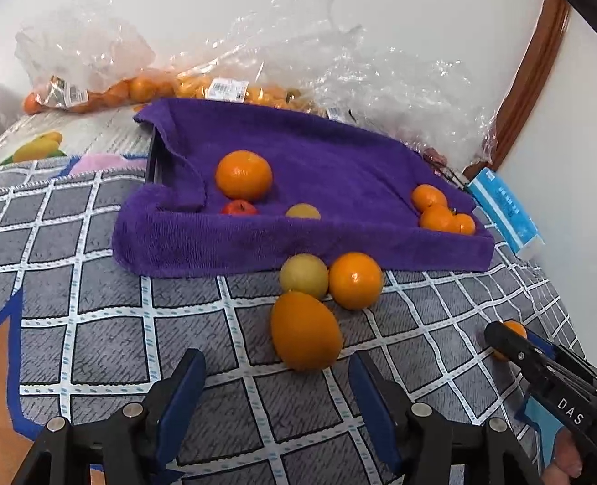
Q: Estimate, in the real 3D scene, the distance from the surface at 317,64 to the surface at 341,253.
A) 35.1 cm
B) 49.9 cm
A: A
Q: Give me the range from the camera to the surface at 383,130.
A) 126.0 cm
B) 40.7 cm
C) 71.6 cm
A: B
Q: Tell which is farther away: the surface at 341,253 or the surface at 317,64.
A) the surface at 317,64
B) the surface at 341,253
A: A
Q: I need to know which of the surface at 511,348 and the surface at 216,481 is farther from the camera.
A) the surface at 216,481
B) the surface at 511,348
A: B
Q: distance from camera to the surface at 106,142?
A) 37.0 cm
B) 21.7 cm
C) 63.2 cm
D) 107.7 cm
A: B
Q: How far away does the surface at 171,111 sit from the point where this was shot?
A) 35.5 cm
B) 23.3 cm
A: B
